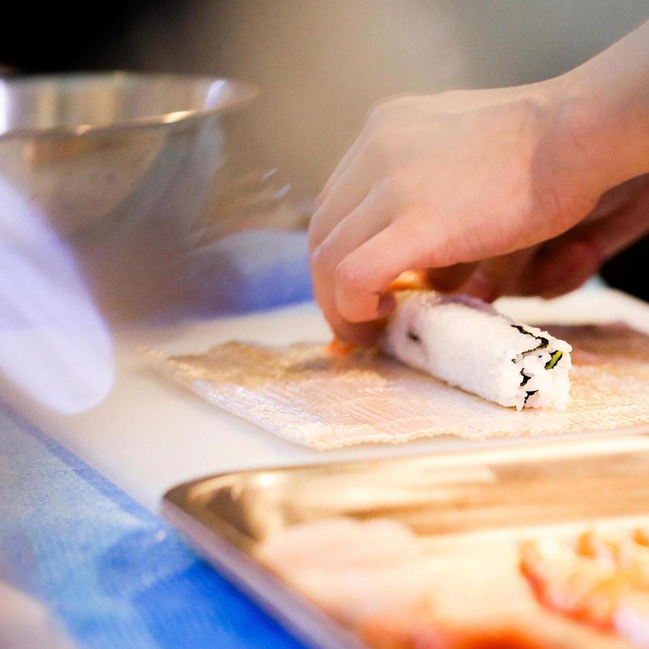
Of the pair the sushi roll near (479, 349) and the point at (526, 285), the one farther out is the point at (526, 285).
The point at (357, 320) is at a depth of 987 millimeters.
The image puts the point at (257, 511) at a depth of 702 millimeters.
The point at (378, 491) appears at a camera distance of 718 millimeters.
